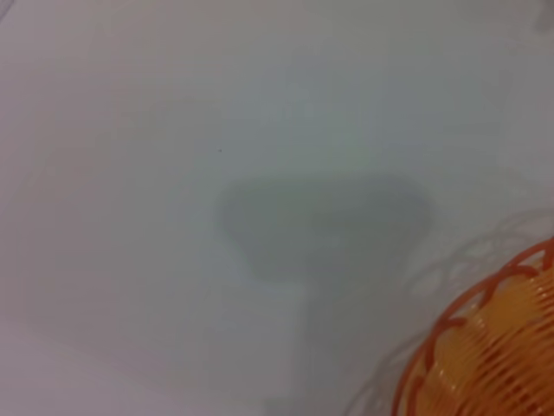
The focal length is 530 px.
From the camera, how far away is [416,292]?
0.890ft

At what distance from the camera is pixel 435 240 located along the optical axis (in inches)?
11.10

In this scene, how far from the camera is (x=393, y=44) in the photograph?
0.348m

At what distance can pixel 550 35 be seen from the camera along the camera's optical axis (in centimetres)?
33.0

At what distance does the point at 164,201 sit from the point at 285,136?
8.5cm

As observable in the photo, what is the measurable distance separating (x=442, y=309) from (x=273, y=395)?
9.4 cm

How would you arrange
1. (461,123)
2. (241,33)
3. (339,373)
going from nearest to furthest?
1. (339,373)
2. (461,123)
3. (241,33)

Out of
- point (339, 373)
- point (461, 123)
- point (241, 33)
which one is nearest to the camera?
point (339, 373)

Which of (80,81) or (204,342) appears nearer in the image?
(204,342)

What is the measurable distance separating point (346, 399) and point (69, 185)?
21.5cm

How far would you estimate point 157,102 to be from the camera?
36.0 cm

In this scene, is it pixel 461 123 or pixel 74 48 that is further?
pixel 74 48

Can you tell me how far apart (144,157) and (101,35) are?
0.395 feet

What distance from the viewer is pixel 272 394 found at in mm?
262

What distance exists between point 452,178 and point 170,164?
0.170 meters

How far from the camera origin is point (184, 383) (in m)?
0.272

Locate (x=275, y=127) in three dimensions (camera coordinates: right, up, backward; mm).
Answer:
(3, 52, -334)

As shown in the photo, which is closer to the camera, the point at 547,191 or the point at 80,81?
the point at 547,191

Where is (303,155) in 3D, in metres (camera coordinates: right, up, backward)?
(0.020, 0.033, -0.321)

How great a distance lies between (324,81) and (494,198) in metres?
0.129

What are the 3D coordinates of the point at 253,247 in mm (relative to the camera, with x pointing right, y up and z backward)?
(-10, -21, -299)

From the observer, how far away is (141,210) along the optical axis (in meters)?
0.323

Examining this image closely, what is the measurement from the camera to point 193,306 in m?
0.289
